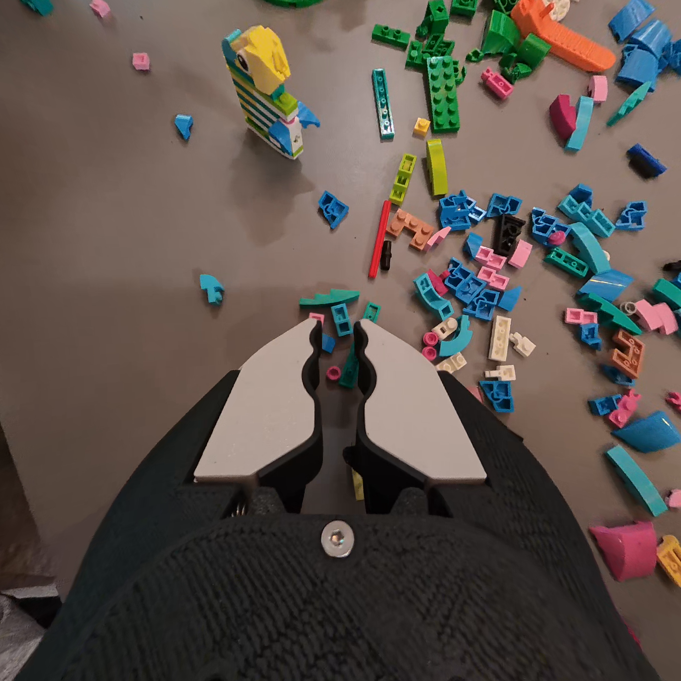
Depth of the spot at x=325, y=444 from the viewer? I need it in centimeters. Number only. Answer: 14.8
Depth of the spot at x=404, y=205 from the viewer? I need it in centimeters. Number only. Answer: 17.1
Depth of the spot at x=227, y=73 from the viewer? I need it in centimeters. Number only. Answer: 18.2
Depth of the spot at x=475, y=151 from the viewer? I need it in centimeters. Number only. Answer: 17.8
